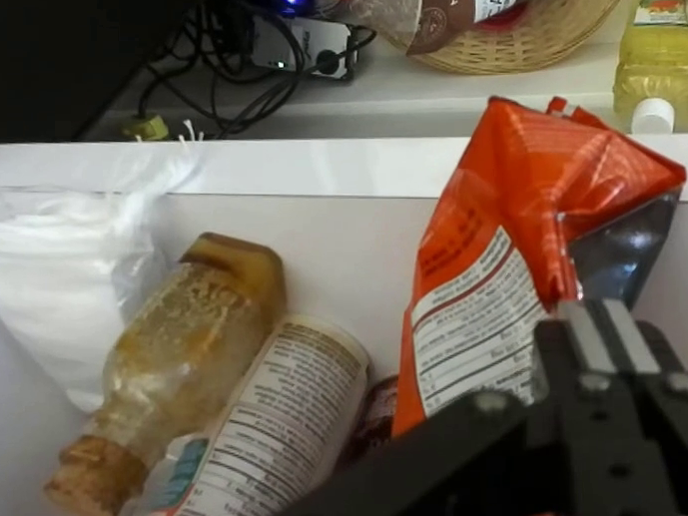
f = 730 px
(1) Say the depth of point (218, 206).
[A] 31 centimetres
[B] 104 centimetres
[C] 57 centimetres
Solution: A
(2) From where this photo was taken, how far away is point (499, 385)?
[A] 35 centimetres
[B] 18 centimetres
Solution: B
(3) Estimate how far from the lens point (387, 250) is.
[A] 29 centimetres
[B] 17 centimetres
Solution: A
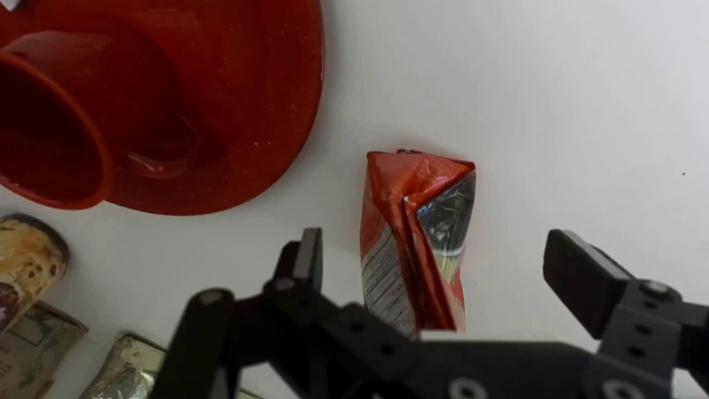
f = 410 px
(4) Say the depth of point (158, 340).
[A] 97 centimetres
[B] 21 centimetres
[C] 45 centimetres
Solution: C
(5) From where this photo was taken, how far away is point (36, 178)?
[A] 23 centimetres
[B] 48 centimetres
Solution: A
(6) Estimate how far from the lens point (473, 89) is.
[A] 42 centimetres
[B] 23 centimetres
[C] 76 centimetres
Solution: B
